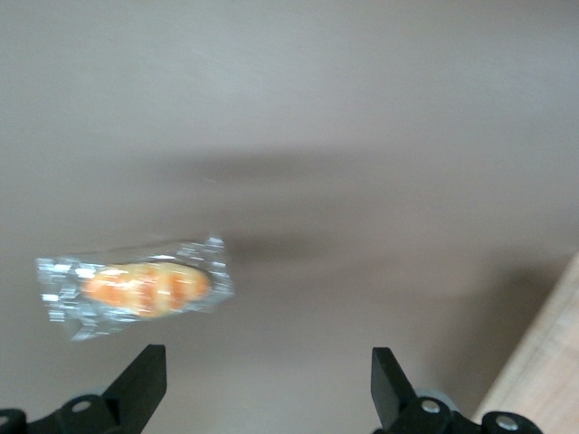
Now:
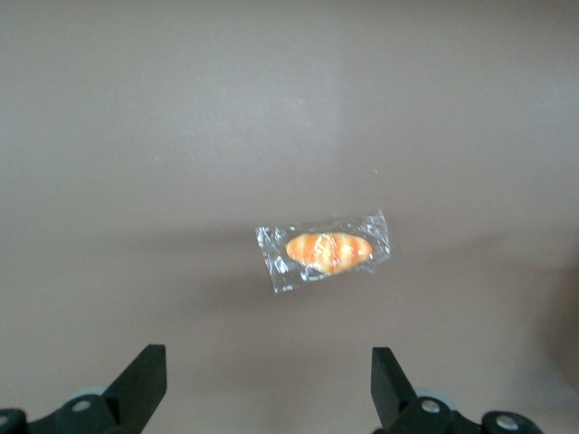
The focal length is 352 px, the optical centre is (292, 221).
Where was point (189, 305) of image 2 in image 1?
out of view
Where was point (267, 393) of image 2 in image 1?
out of view
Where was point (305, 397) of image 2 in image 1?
out of view
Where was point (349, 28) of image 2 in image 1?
out of view
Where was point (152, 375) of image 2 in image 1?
on the gripper
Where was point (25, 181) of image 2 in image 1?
out of view
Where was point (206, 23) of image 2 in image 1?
out of view
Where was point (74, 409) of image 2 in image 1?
on the gripper
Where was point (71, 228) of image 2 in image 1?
out of view
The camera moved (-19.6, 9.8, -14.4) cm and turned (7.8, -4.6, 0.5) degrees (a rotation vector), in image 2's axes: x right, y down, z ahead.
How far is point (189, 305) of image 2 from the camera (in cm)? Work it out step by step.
In image 1: out of view, so can't triangulate
Depth by eye ≈ 55.7 cm
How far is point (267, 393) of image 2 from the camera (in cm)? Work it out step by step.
In image 1: out of view, so can't triangulate
Depth by eye ≈ 59.5 cm
